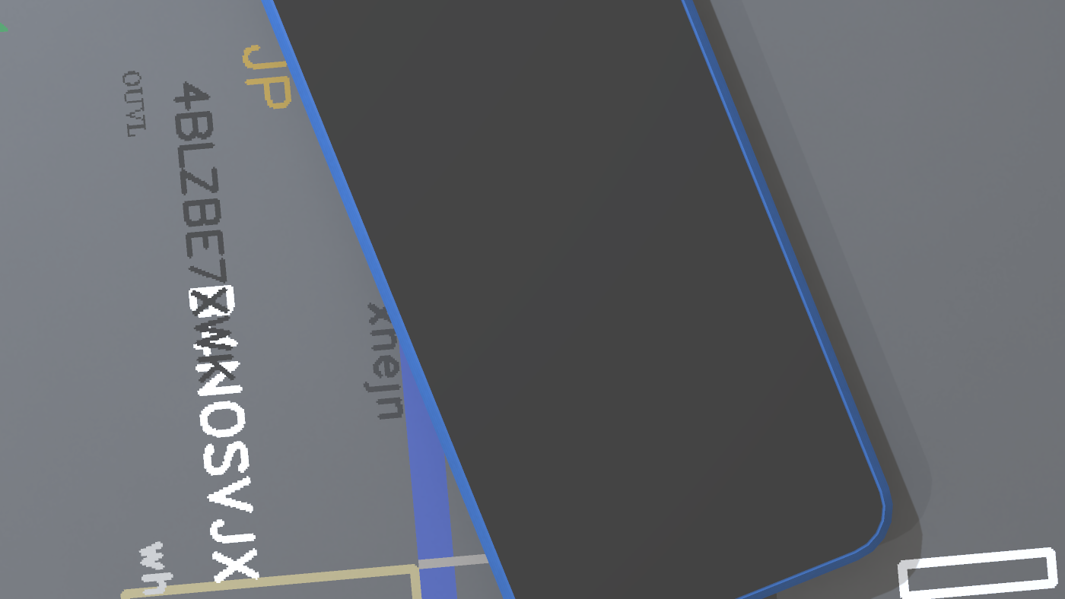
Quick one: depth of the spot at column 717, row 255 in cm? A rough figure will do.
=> 42
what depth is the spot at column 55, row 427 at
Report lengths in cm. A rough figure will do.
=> 43
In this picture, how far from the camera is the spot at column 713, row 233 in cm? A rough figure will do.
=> 42
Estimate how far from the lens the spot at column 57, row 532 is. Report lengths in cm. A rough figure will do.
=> 43
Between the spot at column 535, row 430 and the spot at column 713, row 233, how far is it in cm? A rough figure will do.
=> 5
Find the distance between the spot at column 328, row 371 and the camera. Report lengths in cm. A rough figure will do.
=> 43
